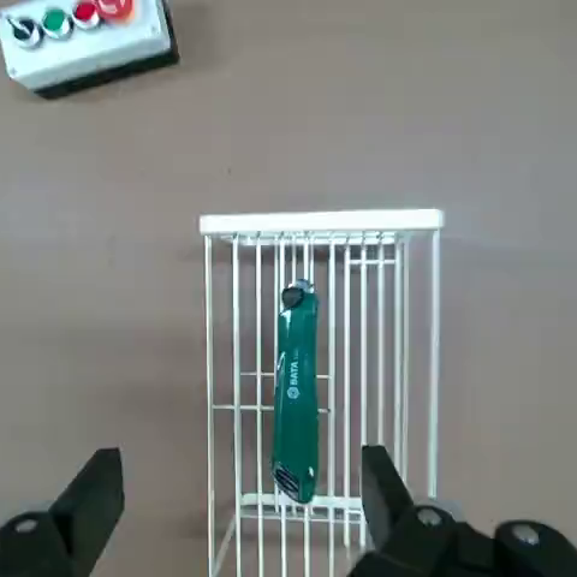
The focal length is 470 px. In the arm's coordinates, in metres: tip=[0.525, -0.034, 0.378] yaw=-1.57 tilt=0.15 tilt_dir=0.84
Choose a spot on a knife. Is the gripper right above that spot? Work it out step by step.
Knife: pixel (296, 390)
Spot straight below the gripper: (291, 357)
Error right in the image ≈ 0.004 m
Error up in the image ≈ -0.024 m
Image right, in the arm's axes = (cos(yaw), sin(yaw)) = (cos(-1.57), sin(-1.57)) = (0.001, -1.000)
Image up, in the arm's axes = (-sin(yaw), cos(yaw)) = (1.000, 0.001)
Move = error right × image right + error up × image up = 0.004 × (0.001, -1.000) + (-0.024) × (1.000, 0.001) = (-0.024, -0.004) m
Target = tip + move = (0.525, -0.034) + (-0.024, -0.004) = (0.501, -0.038) m
Length of the move = √((-0.024)² + (-0.004)²) = 0.024 m
Lined up (within 0.02 m)? 0.024 ≥ 0.02, so no
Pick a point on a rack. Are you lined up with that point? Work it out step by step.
Rack: pixel (320, 221)
Spot straight below the gripper: (291, 357)
Error right in the image ≈ 0.023 m
Error up in the image ≈ 0.101 m
Image right, in the arm's axes = (cos(yaw), sin(yaw)) = (cos(-1.57), sin(-1.57)) = (0.001, -1.000)
Image up, in the arm's axes = (-sin(yaw), cos(yaw)) = (1.000, 0.001)
Move = error right × image right + error up × image up = 0.023 × (0.001, -1.000) + 0.101 × (1.000, 0.001) = (0.101, -0.023) m
Target = tip + move = (0.525, -0.034) + (0.101, -0.023) = (0.626, -0.057) m
Length of the move = √(0.101² + (-0.023)²) = 0.104 m
Lined up (within 0.02 m)? 0.104 ≥ 0.02, so no
